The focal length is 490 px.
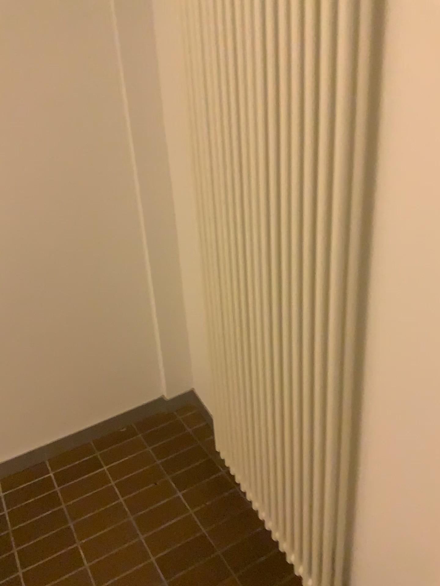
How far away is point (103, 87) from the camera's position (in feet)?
5.97

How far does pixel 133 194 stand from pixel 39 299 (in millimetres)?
570

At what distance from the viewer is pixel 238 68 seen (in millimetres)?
1103

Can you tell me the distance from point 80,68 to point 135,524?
1.69m

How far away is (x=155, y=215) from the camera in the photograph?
210 centimetres

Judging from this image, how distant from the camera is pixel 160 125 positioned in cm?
195

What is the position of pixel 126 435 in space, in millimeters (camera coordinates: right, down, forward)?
(-435, 695, 2287)

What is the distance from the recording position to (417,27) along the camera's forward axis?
2.46 ft

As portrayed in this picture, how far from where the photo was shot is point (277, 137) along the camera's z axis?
102 centimetres

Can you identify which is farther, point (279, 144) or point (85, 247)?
point (85, 247)

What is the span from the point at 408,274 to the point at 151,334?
155cm

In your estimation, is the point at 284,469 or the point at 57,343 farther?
the point at 57,343

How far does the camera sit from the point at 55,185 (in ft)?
6.06

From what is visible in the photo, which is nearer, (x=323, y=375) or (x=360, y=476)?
(x=323, y=375)

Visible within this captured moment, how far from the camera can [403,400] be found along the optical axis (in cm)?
98

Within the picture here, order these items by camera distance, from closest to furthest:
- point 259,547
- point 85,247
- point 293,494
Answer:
1. point 293,494
2. point 259,547
3. point 85,247

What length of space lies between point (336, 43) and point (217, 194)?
63 centimetres

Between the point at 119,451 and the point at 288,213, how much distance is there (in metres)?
1.57

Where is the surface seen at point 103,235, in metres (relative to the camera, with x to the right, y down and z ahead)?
(-0.48, -0.21, 2.02)

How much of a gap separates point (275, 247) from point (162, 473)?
1319mm

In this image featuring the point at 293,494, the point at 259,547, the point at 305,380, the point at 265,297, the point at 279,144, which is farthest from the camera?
the point at 259,547

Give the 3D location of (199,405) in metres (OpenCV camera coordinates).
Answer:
(-0.10, 0.59, 2.44)

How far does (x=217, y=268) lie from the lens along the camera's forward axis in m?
1.50
